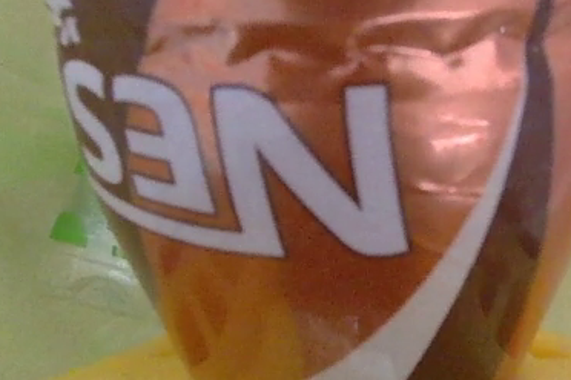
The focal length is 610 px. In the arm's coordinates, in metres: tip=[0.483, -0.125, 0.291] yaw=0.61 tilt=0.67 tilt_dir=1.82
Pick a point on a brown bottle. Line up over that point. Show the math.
Brown bottle: pixel (347, 138)
Where the gripper would land: (360, 352)
Offset right in the image ≈ -0.015 m
Offset up in the image ≈ 0.026 m
Image right, in the arm's axes = (cos(yaw), sin(yaw)) = (cos(0.61), sin(0.61)) = (0.820, 0.573)
Image up, in the arm's axes = (-sin(yaw), cos(yaw)) = (-0.573, 0.820)
Move = offset right * image right + offset up * image up = -0.015 * (0.820, 0.573) + 0.026 * (-0.573, 0.820) = (-0.027, 0.013) m
Goal = tip + move = (0.483, -0.125) + (-0.027, 0.013) = (0.456, -0.112) m
Length of the move = sqrt((-0.027)^2 + 0.013^2) = 0.030 m
Lined up before moving (within 0.02 m)? 0.030 >= 0.02, so no
